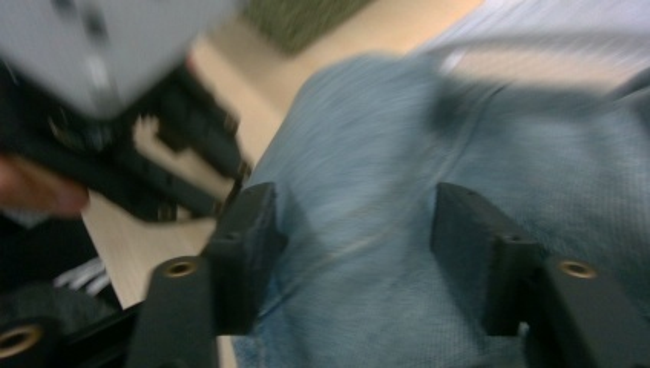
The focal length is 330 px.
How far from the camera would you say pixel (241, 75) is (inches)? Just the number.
10.0

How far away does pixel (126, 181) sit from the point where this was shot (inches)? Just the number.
5.2

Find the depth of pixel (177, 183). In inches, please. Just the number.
5.7

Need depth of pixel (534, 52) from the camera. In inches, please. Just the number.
8.7

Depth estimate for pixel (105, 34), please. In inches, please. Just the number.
3.5

